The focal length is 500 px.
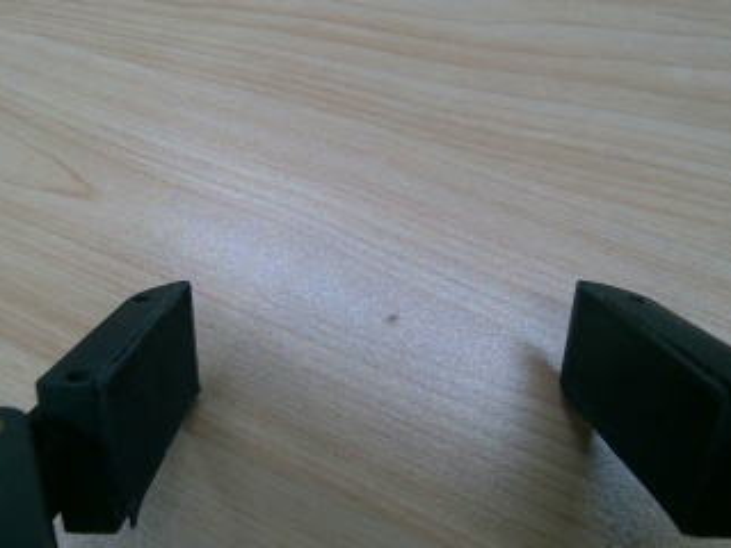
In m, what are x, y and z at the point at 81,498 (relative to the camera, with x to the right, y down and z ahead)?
(-0.037, 0.029, 0.061)

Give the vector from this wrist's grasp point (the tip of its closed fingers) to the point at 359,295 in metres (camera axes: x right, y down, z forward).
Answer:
(-0.003, -0.001, 0.003)

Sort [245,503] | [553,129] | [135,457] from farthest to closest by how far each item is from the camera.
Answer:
[553,129], [245,503], [135,457]

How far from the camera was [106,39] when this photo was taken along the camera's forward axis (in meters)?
0.159

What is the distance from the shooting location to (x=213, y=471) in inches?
3.78

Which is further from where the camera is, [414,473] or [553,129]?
[553,129]

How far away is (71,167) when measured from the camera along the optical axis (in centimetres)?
13.3

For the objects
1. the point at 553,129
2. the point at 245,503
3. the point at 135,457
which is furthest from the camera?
the point at 553,129

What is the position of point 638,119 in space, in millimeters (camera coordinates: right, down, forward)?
(77, -44, 144)

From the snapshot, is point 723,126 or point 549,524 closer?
point 549,524

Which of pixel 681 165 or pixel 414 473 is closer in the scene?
pixel 414 473

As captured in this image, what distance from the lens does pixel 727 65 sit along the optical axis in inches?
6.15

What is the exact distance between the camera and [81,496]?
0.200 feet

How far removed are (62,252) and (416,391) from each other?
0.304 ft

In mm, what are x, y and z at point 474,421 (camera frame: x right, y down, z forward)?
(22, 30, 102)

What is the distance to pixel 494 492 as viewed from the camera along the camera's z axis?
0.096m

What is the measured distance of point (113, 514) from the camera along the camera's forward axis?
0.062 metres

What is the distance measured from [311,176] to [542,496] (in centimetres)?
9.1

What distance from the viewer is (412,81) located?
0.496ft

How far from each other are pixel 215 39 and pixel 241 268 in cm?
8.8

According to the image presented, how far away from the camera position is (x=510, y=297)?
11.6cm

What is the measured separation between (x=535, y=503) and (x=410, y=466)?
2.4 centimetres

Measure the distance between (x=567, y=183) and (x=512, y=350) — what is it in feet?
0.165

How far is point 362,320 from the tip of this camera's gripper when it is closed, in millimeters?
5

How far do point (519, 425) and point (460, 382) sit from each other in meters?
0.014

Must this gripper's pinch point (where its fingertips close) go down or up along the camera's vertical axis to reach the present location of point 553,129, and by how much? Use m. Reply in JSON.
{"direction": "up", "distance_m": 0.047}

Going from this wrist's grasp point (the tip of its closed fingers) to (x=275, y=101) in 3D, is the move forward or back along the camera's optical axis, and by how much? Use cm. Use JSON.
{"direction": "forward", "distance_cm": 3.3}
